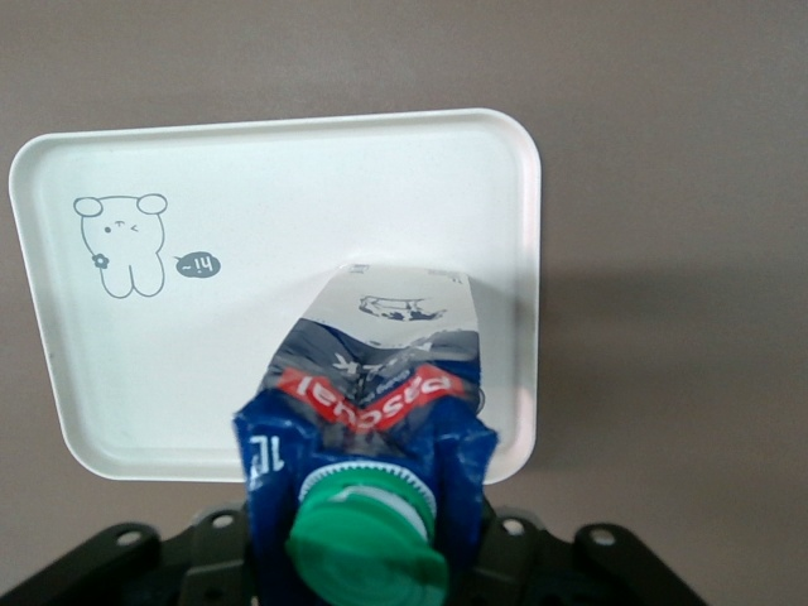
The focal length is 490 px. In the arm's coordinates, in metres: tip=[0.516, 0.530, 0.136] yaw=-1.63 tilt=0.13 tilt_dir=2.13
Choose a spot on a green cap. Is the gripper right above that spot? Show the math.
Green cap: at (362, 529)
Spot straight below the gripper: (410, 360)
Offset right in the image ~ 0.008 m, ignoring height (the point only appears left of the landing spot because of the viewpoint)
Offset up in the image ~ 0.031 m, ignoring height (the point only appears below the landing spot because of the viewpoint)
Image right, in the arm's axes = (cos(yaw), sin(yaw)) = (cos(-1.63), sin(-1.63)) = (-0.059, -0.998)
Image up, in the arm's axes = (-sin(yaw), cos(yaw)) = (0.998, -0.059)
Move = offset right * image right + offset up * image up = 0.008 * (-0.059, -0.998) + 0.031 * (0.998, -0.059) = (0.030, -0.010) m
New position = tip + move = (0.516, 0.530) + (0.030, -0.010) = (0.546, 0.520) m
Distance to move = sqrt(0.030**2 + (-0.010)**2) = 0.032 m
Lined up (within 0.02 m)? 0.032 >= 0.02, so no
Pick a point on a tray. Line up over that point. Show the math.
Tray: at (178, 245)
Spot straight below the gripper: (410, 360)
Offset right in the image ~ -0.139 m
Offset up in the image ~ 0.071 m
Image right, in the arm's axes = (cos(yaw), sin(yaw)) = (cos(-1.63), sin(-1.63)) = (-0.059, -0.998)
Image up, in the arm's axes = (-sin(yaw), cos(yaw)) = (0.998, -0.059)
Move = offset right * image right + offset up * image up = -0.139 * (-0.059, -0.998) + 0.071 * (0.998, -0.059) = (0.079, 0.135) m
New position = tip + move = (0.516, 0.530) + (0.079, 0.135) = (0.595, 0.665) m
Distance to move = sqrt(0.079**2 + 0.135**2) = 0.156 m
Already lined up (within 0.02 m)? 0.156 >= 0.02, so no
